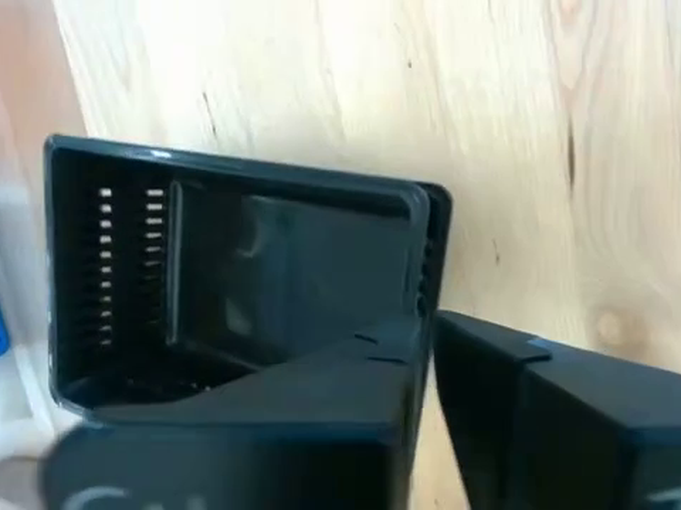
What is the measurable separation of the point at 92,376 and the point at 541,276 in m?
0.205

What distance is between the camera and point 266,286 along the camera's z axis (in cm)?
23.7

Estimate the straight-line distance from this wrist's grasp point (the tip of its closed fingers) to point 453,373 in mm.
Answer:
25

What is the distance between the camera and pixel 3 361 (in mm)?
297

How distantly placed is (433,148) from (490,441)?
0.166 m

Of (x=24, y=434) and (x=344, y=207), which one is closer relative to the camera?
(x=344, y=207)

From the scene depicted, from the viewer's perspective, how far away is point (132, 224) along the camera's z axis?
22.2 centimetres

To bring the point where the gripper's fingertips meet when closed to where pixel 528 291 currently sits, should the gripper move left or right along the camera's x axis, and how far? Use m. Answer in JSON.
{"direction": "right", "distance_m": 0.067}

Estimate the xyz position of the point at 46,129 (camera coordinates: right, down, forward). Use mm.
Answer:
(-163, -70, 269)

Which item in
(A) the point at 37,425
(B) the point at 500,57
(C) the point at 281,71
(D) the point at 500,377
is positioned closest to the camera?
(D) the point at 500,377

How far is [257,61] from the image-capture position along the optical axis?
9.03 inches

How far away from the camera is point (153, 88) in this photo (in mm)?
247

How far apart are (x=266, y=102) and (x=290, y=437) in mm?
217

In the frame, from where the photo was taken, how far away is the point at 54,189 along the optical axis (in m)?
0.186

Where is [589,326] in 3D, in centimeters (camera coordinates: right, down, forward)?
(11.4, 3.3, 19.9)

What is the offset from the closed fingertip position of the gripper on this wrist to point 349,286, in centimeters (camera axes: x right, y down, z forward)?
(-1.5, -0.5, 11.6)

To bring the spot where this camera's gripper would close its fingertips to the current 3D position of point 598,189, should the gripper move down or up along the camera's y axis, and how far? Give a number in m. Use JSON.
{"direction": "up", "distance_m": 0.049}

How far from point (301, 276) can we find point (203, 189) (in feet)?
0.223

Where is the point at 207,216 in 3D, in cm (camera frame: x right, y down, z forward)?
(-6.7, -2.0, 24.2)

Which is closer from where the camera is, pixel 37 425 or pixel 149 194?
pixel 149 194

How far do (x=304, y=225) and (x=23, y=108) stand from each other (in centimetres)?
17.8

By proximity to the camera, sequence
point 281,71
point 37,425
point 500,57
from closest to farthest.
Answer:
point 500,57, point 281,71, point 37,425

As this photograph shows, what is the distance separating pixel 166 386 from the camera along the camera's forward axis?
21.8 cm

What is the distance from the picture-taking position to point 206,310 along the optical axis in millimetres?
248

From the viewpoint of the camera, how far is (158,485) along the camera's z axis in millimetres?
38

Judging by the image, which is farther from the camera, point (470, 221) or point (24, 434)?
point (24, 434)

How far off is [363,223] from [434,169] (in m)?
0.042
